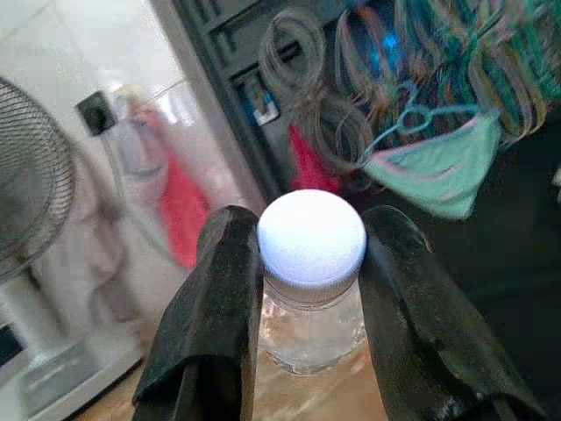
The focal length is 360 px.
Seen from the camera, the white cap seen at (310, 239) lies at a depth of 8.9 centimeters.
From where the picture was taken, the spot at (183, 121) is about 81.5 centimeters away.
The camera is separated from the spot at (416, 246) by 7.5 centimeters.
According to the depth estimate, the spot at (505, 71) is 62.4 centimeters from the camera.
